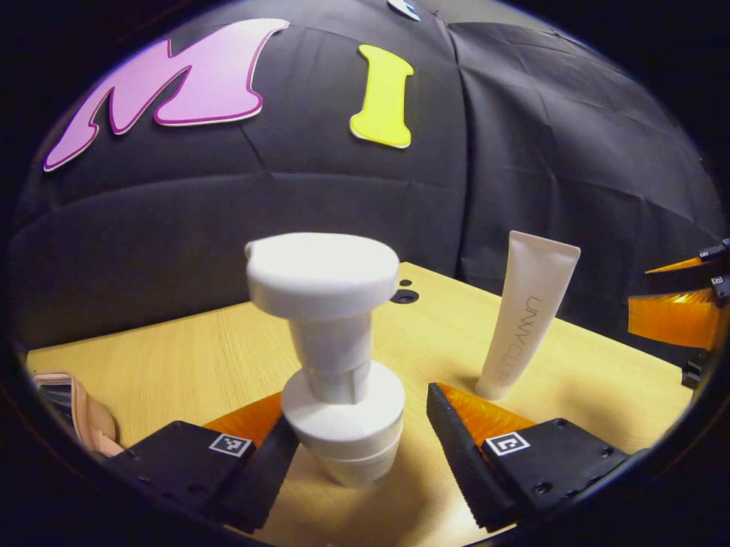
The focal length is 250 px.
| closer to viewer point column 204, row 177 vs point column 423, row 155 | Point column 204, row 177. |
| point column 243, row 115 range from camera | 9.5 in. |
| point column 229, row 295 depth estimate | 13.3 in. |
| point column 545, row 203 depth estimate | 22.3 in. |
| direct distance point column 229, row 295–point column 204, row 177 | 8.0 in. |
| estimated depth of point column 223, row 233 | 11.5 in. |
